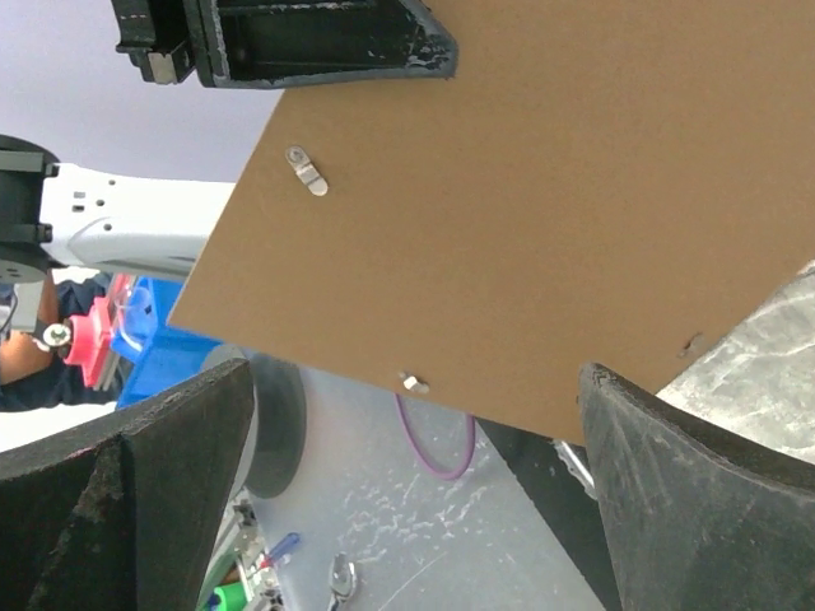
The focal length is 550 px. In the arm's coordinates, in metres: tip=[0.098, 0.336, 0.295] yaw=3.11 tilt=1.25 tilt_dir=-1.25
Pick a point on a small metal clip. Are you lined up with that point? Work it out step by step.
Small metal clip: pixel (298, 158)
Spot straight below the gripper: (758, 406)
Offset right in the image ≈ -0.069 m
Offset up in the image ≈ 0.090 m
Image right, in the arm's axes = (cos(yaw), sin(yaw)) = (cos(3.11), sin(3.11)) = (-1.000, 0.032)
Image up, in the arm's axes = (-sin(yaw), cos(yaw)) = (-0.032, -1.000)
Move = offset right · image right + offset up · image up = -0.069 · (-1.000, 0.032) + 0.090 · (-0.032, -1.000) = (0.066, -0.092) m
New position = tip + move = (0.098, 0.336) + (0.066, -0.092) = (0.164, 0.244) m
Distance to move = √(0.066² + (-0.092)²) = 0.113 m
Lined up (within 0.02 m)? 0.113 ≥ 0.02, so no
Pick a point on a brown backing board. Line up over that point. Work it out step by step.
Brown backing board: pixel (587, 194)
Spot straight below the gripper: (758, 406)
Offset right in the image ≈ -0.012 m
Offset up in the image ≈ 0.093 m
Image right, in the arm's axes = (cos(yaw), sin(yaw)) = (cos(3.11), sin(3.11)) = (-1.000, 0.032)
Image up, in the arm's axes = (-sin(yaw), cos(yaw)) = (-0.032, -1.000)
Move = offset right · image right + offset up · image up = -0.012 · (-1.000, 0.032) + 0.093 · (-0.032, -1.000) = (0.009, -0.093) m
New position = tip + move = (0.098, 0.336) + (0.009, -0.093) = (0.107, 0.243) m
Distance to move = √(0.009² + (-0.093)²) = 0.093 m
Already lined up (within 0.02 m)? 0.093 ≥ 0.02, so no
